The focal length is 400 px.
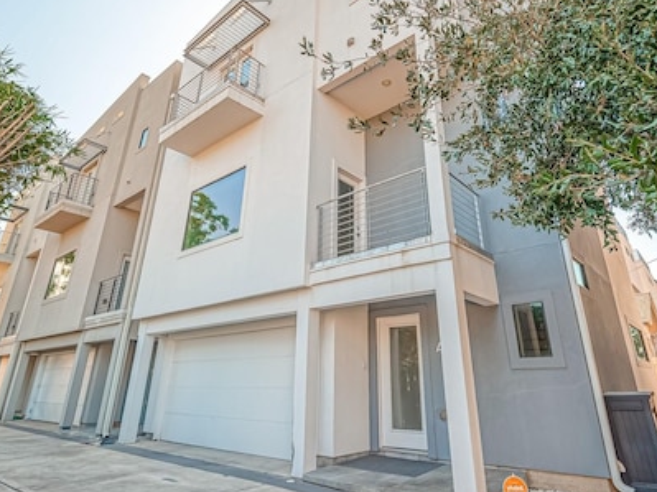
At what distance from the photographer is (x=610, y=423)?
16.7 ft

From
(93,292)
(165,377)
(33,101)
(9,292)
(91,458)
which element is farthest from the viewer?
(9,292)

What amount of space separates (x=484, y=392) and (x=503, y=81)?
443 cm

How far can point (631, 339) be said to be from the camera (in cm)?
807

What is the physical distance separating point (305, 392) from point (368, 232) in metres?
2.74

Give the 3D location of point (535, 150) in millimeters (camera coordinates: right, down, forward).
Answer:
(1975, -921, 3593)

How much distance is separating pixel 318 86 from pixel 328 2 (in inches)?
84.0

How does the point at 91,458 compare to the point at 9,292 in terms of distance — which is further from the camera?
the point at 9,292

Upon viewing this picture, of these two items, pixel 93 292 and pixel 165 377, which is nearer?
pixel 165 377

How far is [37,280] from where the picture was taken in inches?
585

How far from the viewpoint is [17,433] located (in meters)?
10.8

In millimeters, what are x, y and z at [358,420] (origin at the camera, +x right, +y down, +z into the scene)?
(509, 2708, 6660)

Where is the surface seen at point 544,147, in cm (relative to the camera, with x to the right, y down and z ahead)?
(199, -92, 348)

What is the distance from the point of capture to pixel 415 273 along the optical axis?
5.10m

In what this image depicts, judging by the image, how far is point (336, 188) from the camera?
7.16m

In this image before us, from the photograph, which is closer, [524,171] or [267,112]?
[524,171]

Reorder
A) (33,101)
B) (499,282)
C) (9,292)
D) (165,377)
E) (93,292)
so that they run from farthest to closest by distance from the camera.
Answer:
(9,292)
(93,292)
(165,377)
(499,282)
(33,101)

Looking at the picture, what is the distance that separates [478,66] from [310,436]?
5.23 meters

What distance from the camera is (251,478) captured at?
5.87m

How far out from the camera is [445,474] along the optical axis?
5.25 metres

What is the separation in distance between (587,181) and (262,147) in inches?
235

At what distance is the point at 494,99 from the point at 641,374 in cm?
734

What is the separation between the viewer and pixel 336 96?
24.1ft
